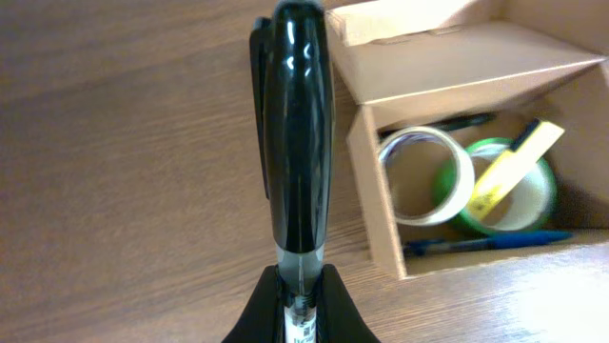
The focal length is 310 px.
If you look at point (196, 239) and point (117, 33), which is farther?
point (117, 33)

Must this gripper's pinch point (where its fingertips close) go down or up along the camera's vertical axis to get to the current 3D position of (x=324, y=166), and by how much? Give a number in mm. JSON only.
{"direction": "up", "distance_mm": 35}

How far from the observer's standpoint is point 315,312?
3.24 inches

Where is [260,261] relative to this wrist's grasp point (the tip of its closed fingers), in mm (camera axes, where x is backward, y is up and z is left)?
(-222, -58, 45)

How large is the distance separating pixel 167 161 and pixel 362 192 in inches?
8.33

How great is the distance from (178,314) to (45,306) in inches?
5.57

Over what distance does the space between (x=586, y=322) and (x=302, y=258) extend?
37.6 centimetres

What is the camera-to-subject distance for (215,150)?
0.338 m

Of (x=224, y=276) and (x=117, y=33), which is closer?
(x=224, y=276)

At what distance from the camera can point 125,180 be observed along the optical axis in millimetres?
336

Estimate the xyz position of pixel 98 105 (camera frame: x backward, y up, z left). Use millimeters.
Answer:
(-352, 77, 238)

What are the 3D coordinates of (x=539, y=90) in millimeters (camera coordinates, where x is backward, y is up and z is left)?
(-280, 74, -214)

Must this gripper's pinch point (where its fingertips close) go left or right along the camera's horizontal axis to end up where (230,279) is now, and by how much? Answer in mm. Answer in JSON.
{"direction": "left", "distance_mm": 75}

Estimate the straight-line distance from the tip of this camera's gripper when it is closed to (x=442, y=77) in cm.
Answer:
22.0

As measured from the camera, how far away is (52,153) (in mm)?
344

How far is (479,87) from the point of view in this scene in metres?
0.247

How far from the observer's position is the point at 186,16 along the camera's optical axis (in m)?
0.367

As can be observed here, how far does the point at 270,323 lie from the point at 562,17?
34.8cm

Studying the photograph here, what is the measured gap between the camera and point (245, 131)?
340mm

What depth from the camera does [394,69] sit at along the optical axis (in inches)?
10.74

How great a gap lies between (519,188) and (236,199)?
0.940 feet

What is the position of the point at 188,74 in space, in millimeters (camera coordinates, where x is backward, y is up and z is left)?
(-354, 112, 134)

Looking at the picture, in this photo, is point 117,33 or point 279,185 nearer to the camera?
point 279,185

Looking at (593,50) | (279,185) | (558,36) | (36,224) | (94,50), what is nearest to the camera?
(279,185)

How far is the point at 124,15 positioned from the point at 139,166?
18.9cm

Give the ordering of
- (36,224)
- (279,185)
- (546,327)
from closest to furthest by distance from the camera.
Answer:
(279,185), (546,327), (36,224)

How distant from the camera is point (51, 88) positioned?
35.8 centimetres
